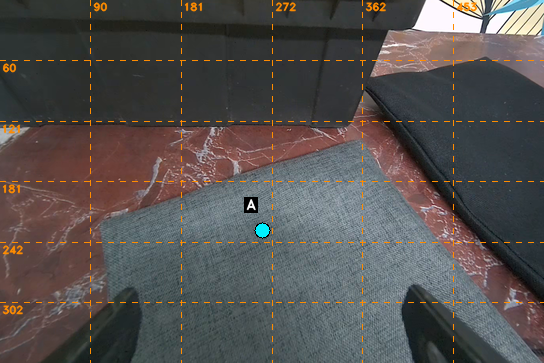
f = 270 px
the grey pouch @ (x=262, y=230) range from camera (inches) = 7.4
